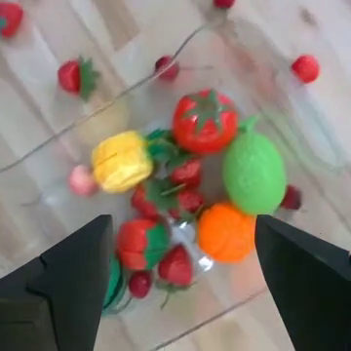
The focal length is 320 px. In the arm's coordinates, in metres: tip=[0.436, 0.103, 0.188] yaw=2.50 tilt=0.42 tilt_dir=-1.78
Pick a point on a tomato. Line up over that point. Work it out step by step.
Tomato: at (205, 119)
Where the gripper would land: (211, 197)
Offset right in the image ≈ -0.003 m
Offset up in the image ≈ 0.064 m
Image right, in the arm's axes = (cos(yaw), sin(yaw)) = (cos(2.50), sin(2.50)) = (-0.801, 0.598)
Image up, in the arm's axes = (-sin(yaw), cos(yaw)) = (-0.598, -0.801)
Move = offset right × image right + offset up × image up = -0.003 × (-0.801, 0.598) + 0.064 × (-0.598, -0.801) = (-0.036, -0.053) m
New position = tip + move = (0.436, 0.103) + (-0.036, -0.053) = (0.400, 0.050) m
Length of the move = √((-0.036)² + (-0.053)²) = 0.064 m
Lined up to begin with (within 0.02 m)? 0.064 ≥ 0.02, so no
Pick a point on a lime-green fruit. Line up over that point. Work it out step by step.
Lime-green fruit: at (253, 174)
Where the gripper would land: (211, 197)
Offset right in the image ≈ 0.035 m
Offset up in the image ≈ 0.021 m
Image right, in the arm's axes = (cos(yaw), sin(yaw)) = (cos(2.50), sin(2.50)) = (-0.801, 0.598)
Image up, in the arm's axes = (-sin(yaw), cos(yaw)) = (-0.598, -0.801)
Move = offset right × image right + offset up × image up = 0.035 × (-0.801, 0.598) + 0.021 × (-0.598, -0.801) = (-0.041, 0.004) m
New position = tip + move = (0.436, 0.103) + (-0.041, 0.004) = (0.395, 0.107) m
Length of the move = √((-0.041)² + 0.004²) = 0.041 m
Lined up to begin with (within 0.02 m)? 0.041 ≥ 0.02, so no
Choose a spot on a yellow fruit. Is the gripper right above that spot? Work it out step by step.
Yellow fruit: at (120, 161)
Where the gripper would land: (211, 197)
Offset right in the image ≈ -0.073 m
Offset up in the image ≈ 0.033 m
Image right, in the arm's axes = (cos(yaw), sin(yaw)) = (cos(2.50), sin(2.50)) = (-0.801, 0.598)
Image up, in the arm's axes = (-sin(yaw), cos(yaw)) = (-0.598, -0.801)
Move = offset right × image right + offset up × image up = -0.073 × (-0.801, 0.598) + 0.033 × (-0.598, -0.801) = (0.039, -0.070) m
New position = tip + move = (0.436, 0.103) + (0.039, -0.070) = (0.475, 0.033) m
Length of the move = √(0.039² + (-0.070)²) = 0.080 m
Lined up (within 0.02 m)? 0.080 ≥ 0.02, so no
